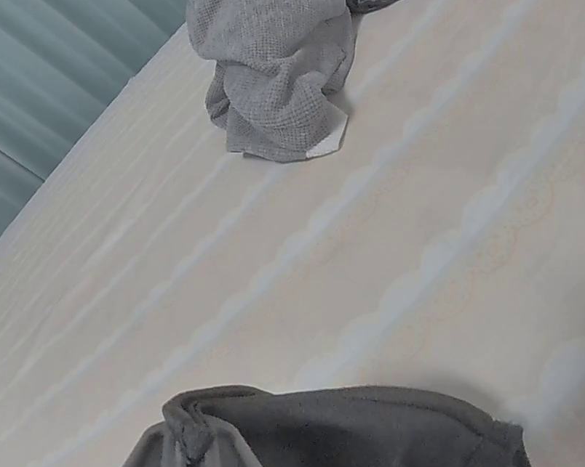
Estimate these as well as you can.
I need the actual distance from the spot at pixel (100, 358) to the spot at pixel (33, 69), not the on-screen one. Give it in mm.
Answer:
1305 mm
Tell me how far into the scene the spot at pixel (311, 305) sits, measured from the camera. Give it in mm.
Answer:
213 mm.
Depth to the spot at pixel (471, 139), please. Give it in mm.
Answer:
It's 210 mm away.
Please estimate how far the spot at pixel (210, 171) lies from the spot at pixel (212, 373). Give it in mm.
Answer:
Around 209 mm.
